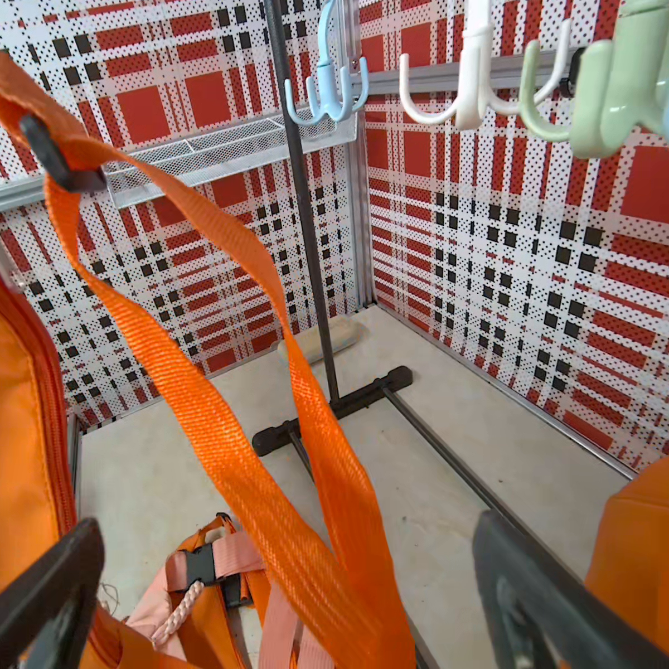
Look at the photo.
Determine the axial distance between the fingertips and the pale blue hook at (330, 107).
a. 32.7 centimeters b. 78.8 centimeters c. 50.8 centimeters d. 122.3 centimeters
a.
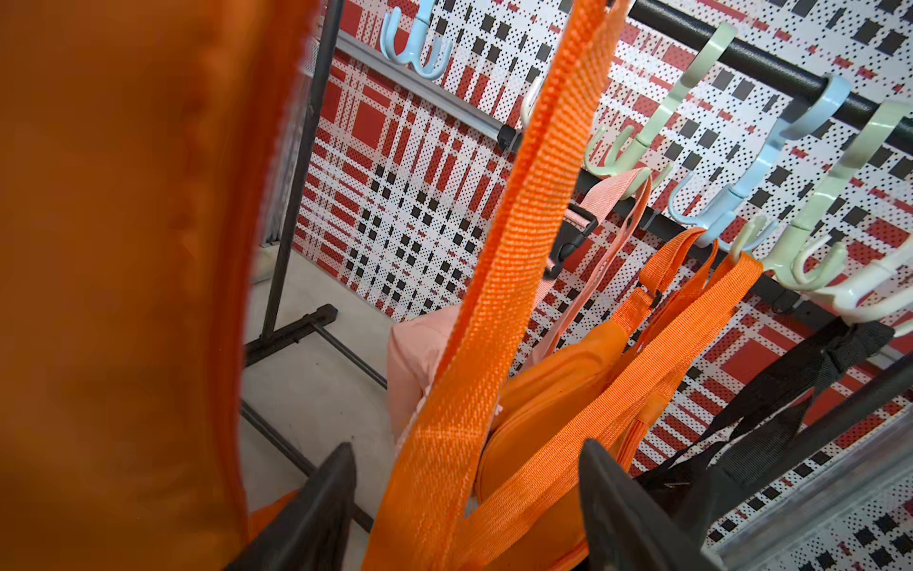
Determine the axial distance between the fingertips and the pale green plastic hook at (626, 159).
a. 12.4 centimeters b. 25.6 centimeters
b.
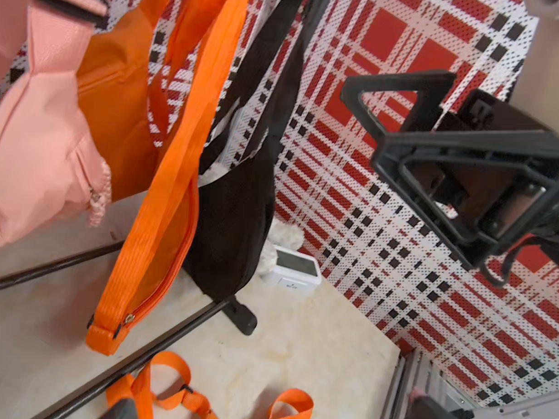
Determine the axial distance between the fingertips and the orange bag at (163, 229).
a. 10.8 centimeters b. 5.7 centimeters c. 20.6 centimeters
c.
